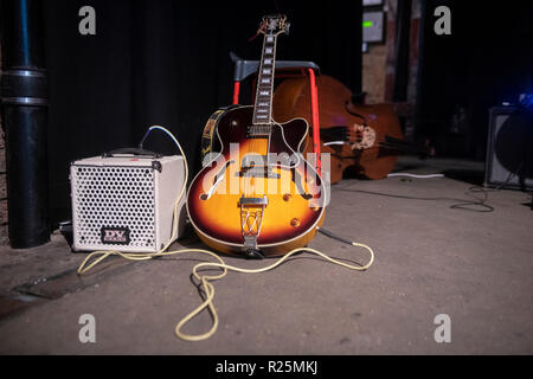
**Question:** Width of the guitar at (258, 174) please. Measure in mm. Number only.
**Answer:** 414

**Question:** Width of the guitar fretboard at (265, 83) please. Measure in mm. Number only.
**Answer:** 62

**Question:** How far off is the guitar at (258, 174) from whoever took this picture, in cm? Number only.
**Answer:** 186.1

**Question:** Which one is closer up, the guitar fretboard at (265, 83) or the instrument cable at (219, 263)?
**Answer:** instrument cable

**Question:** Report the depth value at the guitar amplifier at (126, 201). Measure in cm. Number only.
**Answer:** 181.8

